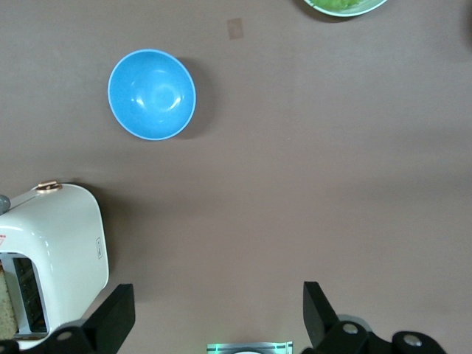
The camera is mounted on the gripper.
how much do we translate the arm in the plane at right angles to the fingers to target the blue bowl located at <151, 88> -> Go 13.8 cm to the left and 19.0 cm up.
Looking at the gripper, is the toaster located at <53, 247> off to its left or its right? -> From what I can see, left.
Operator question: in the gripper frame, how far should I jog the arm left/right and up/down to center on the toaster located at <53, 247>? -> The alignment correction needed for the toaster located at <53, 247> in the gripper frame is 25.9 cm to the left and 5.7 cm down.
